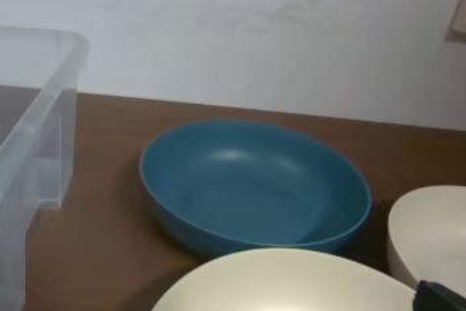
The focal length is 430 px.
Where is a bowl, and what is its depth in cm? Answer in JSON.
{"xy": [252, 188], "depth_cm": 43.9}
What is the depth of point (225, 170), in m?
0.455
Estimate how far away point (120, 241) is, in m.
0.357
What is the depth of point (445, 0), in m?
0.550
